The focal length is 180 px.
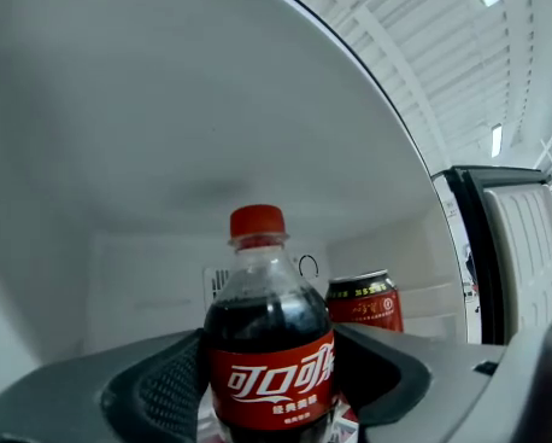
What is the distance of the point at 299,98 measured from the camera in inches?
2.65

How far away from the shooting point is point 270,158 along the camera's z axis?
0.097 metres

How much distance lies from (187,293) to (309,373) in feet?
0.503

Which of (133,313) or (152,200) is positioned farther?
(133,313)

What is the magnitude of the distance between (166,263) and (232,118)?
0.156 m

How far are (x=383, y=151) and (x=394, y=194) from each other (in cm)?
8.5

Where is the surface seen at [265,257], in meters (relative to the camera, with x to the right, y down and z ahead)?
(-0.004, 0.016, 0.077)

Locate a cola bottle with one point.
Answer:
(272, 395)

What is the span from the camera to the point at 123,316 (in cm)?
11.9

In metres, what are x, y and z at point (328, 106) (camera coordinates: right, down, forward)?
(0.024, -0.051, 0.074)

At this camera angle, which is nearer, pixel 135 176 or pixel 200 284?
pixel 135 176

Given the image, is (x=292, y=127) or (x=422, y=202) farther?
(x=422, y=202)

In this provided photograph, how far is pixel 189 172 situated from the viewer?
0.090 meters

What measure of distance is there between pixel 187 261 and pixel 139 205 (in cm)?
8.9

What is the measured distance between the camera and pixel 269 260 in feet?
0.252

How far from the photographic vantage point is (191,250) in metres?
0.179

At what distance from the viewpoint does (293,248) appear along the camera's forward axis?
27.9 cm

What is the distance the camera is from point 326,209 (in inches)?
7.17
